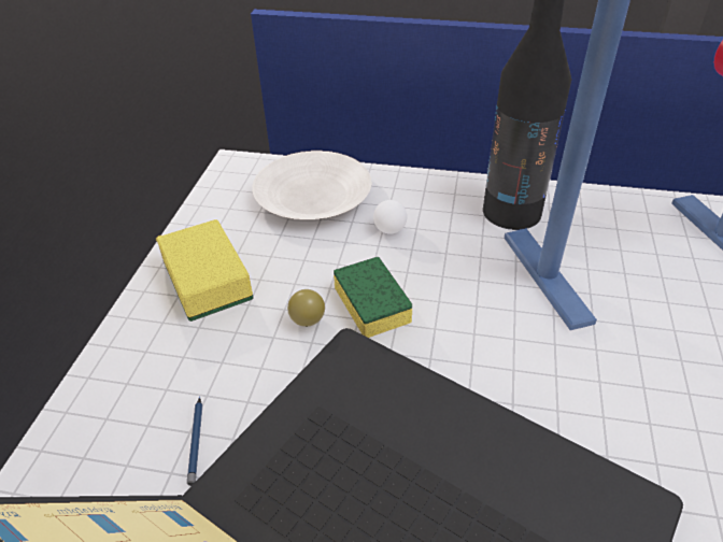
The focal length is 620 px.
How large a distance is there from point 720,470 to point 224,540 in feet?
1.37

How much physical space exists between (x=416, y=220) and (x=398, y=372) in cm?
25.5

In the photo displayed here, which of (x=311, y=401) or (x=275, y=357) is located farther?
(x=275, y=357)

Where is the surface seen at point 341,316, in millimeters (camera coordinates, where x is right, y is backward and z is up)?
(-21, -675, -49)

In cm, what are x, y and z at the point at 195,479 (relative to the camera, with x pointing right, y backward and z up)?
(-14.1, -53.2, -17.7)

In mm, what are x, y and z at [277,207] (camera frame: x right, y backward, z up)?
(-109, -806, 83)

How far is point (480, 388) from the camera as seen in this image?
60.0 cm

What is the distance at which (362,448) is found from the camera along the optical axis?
540 millimetres

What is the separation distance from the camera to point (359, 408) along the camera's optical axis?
0.57m

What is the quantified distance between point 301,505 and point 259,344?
0.631ft

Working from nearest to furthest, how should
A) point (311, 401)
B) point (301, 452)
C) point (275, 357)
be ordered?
point (301, 452) → point (311, 401) → point (275, 357)

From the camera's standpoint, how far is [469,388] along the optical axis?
1.969 feet

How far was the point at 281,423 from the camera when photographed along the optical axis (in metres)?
0.56

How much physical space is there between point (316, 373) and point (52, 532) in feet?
0.95

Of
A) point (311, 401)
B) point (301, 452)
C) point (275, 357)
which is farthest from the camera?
point (275, 357)

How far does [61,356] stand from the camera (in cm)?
143.7

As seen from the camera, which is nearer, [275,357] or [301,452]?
[301,452]

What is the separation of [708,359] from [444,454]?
0.975ft

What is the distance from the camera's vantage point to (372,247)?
0.76 meters

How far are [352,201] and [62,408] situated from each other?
40.8 cm

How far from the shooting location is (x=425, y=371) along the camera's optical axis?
0.60 metres

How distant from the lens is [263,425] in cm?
56.2
